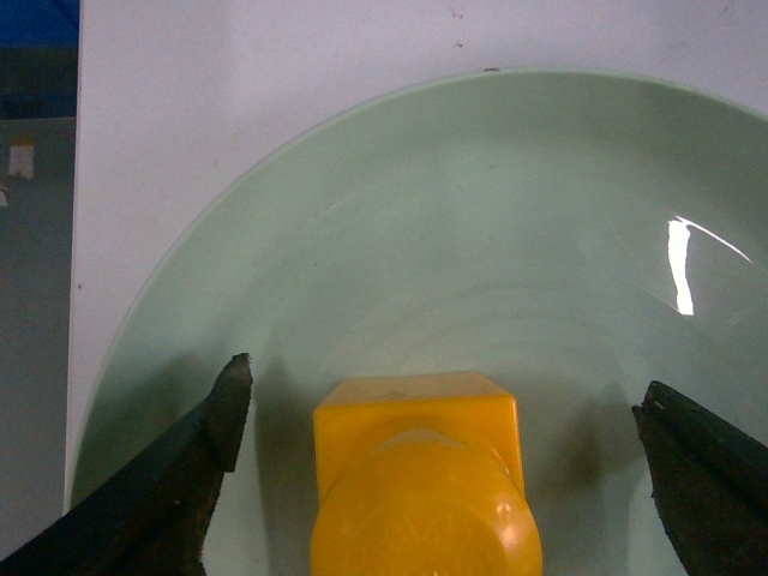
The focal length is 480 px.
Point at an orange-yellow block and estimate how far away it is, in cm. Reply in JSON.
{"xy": [423, 491], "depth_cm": 6.7}
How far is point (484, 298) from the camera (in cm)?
11.1
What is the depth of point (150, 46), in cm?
12.5
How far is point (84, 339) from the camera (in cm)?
11.6
